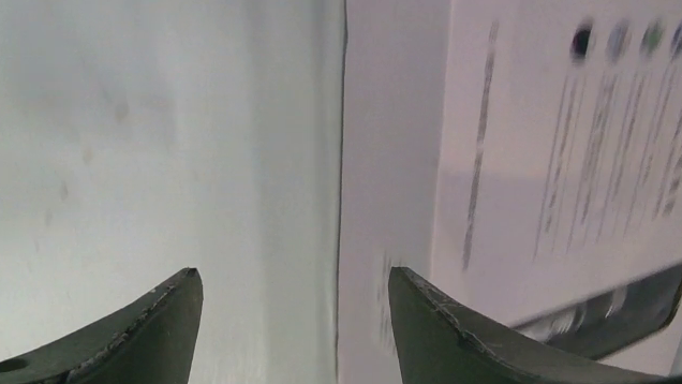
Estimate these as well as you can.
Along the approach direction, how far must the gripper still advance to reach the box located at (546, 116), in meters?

0.054 meters

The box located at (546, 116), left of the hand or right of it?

right

